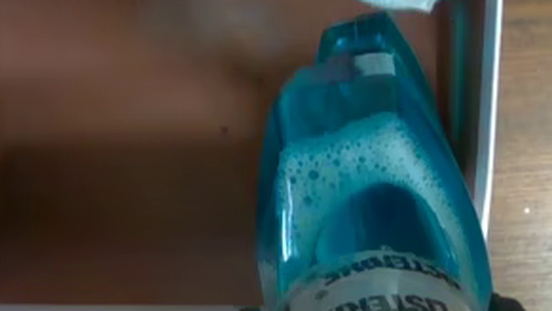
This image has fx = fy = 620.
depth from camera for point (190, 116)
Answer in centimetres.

~28.0 cm

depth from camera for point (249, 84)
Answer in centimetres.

~27.4 cm

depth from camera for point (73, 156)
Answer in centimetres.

~29.0 cm

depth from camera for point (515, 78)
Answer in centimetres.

~26.4 cm

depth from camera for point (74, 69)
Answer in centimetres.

~27.9 cm

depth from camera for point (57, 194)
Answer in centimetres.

~29.4 cm

